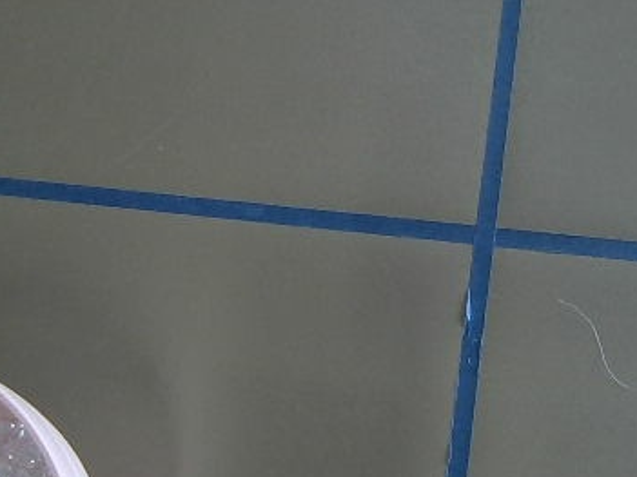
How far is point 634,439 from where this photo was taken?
38.6 centimetres

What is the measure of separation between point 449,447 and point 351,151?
6.36 inches

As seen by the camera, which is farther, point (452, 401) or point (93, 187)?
point (93, 187)

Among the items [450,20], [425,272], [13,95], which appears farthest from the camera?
[13,95]

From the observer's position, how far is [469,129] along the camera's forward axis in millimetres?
439

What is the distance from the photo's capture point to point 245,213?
17.71 inches

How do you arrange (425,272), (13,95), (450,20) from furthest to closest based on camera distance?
1. (13,95)
2. (450,20)
3. (425,272)

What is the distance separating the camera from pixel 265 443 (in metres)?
0.417

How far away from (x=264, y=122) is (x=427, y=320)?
13.9 centimetres

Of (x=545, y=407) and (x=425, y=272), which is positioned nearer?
(x=545, y=407)

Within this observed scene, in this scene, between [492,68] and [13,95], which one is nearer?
[492,68]

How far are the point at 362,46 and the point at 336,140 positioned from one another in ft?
0.183

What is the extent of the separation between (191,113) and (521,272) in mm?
198

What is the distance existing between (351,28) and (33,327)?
231mm

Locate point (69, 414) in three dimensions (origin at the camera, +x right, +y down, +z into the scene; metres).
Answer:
(-0.125, 0.089, 0.439)

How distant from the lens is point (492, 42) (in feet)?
1.474

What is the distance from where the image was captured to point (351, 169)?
17.52 inches

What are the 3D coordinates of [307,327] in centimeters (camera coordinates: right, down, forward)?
(-0.5, 4.5, 42.8)

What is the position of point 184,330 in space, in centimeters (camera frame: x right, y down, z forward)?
(-6.8, 4.8, 43.9)

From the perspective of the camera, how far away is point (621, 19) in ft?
1.443

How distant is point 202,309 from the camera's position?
440mm

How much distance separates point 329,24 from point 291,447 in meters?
0.228

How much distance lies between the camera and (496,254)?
16.54 inches
